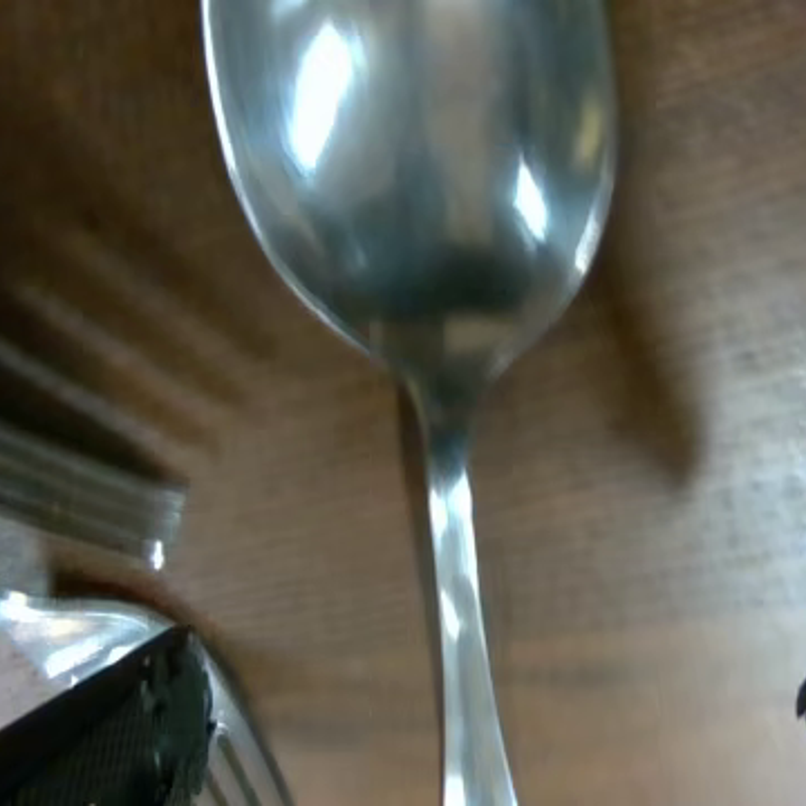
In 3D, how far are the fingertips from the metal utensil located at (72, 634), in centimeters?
7.6 cm

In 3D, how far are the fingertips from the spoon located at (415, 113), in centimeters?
6.9 cm

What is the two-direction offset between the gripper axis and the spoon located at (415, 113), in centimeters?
left 1.0 cm, then up 6.7 cm

